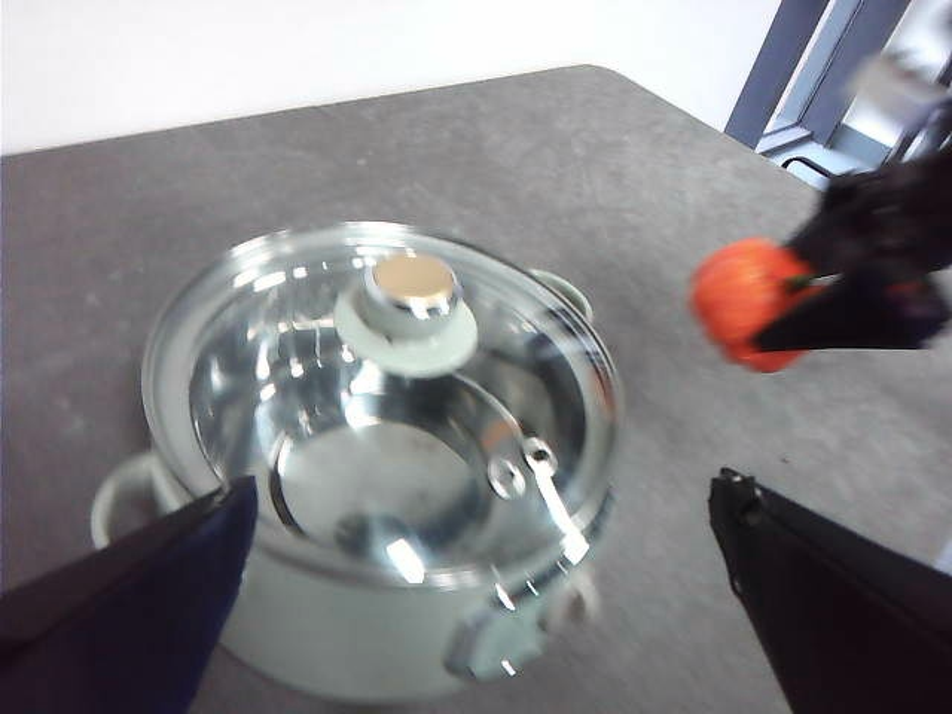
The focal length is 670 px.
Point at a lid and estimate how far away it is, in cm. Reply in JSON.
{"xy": [414, 402], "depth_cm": 47.1}
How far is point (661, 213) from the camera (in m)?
0.807
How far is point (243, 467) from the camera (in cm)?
38.9
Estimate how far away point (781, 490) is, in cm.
52.5
